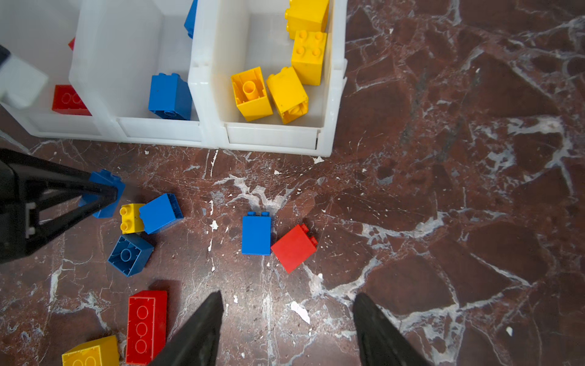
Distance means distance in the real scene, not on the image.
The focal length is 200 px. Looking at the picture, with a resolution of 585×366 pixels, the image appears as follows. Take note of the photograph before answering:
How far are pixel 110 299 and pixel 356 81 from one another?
1.265 feet

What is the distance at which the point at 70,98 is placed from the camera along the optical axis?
25.6cm

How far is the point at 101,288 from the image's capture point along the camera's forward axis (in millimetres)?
255

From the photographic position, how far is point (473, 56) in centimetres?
22.9

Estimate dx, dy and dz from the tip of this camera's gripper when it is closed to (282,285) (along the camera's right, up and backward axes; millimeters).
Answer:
(-4, -55, -134)

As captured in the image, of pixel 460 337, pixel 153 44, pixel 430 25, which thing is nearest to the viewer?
pixel 460 337

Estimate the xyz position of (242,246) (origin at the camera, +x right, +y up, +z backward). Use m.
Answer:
(-0.047, -0.064, -0.223)

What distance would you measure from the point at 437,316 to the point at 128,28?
43.6 cm

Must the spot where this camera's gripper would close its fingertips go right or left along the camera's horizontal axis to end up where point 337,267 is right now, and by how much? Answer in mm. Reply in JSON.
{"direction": "right", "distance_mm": 55}

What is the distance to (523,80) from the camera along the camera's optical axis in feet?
0.72

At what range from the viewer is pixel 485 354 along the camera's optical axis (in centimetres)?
20.1

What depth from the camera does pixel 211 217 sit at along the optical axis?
9.72 inches

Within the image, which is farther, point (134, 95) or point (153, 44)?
point (153, 44)

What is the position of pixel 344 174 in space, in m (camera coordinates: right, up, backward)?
(0.066, 0.009, -0.233)

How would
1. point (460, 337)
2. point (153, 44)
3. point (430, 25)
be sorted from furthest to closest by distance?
point (153, 44) > point (430, 25) > point (460, 337)

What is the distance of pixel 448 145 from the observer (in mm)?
223

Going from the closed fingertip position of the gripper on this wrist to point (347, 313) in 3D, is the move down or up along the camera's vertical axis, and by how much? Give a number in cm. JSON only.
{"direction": "down", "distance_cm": 7.8}

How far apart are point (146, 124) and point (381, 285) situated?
0.30 m

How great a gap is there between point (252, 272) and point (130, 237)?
14.6cm

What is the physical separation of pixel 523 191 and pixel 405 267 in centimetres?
14.0

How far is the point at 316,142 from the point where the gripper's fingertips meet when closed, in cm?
14.2

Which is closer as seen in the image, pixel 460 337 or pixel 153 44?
pixel 460 337

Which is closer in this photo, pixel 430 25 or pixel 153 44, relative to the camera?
pixel 430 25

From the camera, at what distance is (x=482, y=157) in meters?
0.22

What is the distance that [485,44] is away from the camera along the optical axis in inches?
8.99

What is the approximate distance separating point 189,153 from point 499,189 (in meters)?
0.35

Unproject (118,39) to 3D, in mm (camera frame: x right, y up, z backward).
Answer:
(-177, 141, -216)
